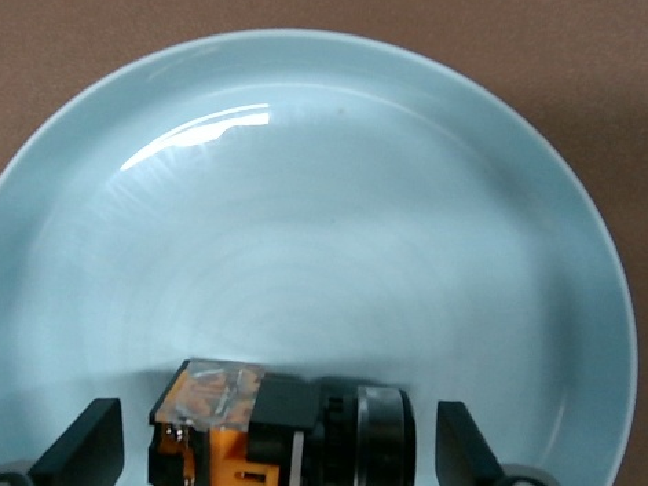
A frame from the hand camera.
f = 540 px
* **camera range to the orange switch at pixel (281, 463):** 13.0cm
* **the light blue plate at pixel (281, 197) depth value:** 15.0cm
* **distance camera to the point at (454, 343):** 15.7cm
